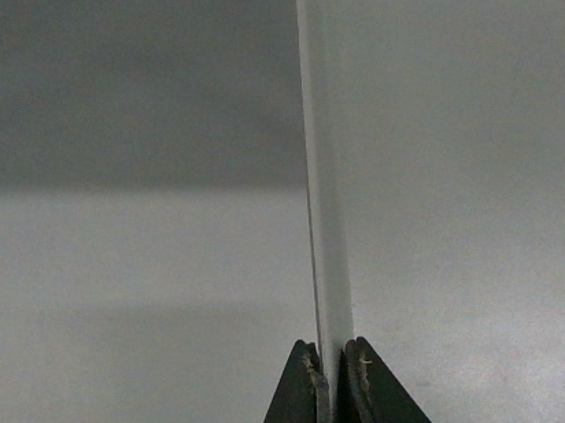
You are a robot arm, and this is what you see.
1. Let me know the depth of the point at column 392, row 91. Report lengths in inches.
about 5.4 inches
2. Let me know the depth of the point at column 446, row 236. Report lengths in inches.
about 4.5 inches
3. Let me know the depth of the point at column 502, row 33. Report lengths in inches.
about 5.6 inches
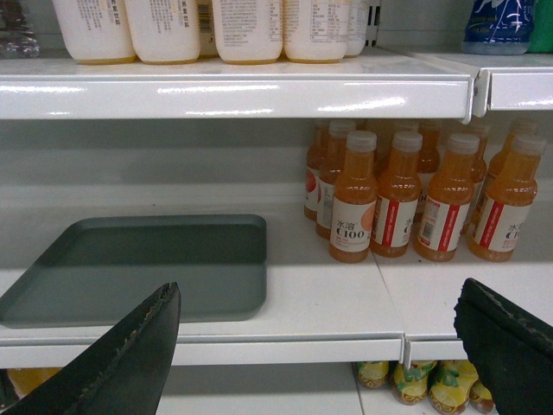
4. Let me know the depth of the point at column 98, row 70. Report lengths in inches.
about 12.1 inches
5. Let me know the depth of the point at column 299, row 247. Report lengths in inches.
about 23.1 inches
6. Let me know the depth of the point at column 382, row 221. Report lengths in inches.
about 20.7 inches
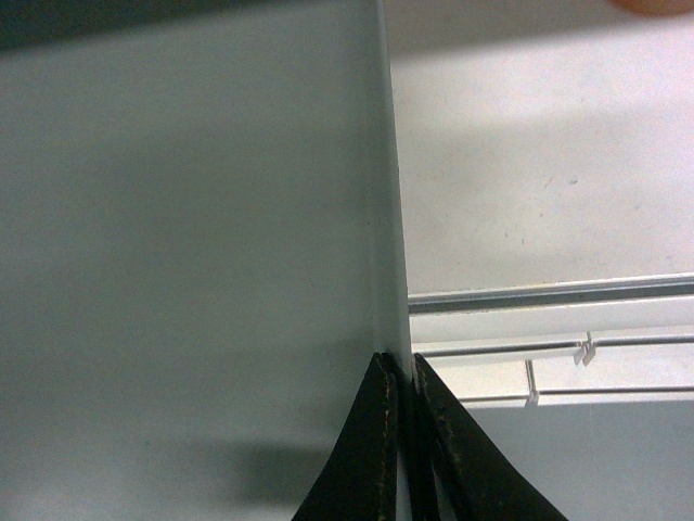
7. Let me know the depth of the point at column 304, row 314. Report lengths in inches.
about 4.5 inches
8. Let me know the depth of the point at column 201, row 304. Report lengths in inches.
about 4.7 inches
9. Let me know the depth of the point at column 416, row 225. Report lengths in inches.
about 8.3 inches
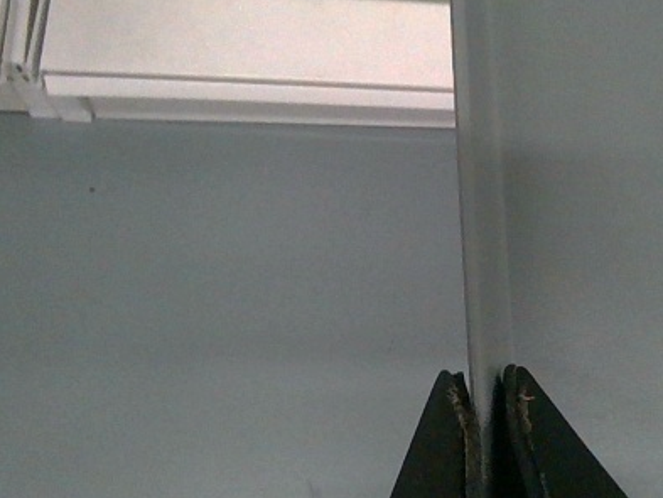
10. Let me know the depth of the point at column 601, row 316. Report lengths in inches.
about 4.2 inches
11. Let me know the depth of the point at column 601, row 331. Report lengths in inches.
about 4.1 inches
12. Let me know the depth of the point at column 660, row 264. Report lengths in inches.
about 4.2 inches
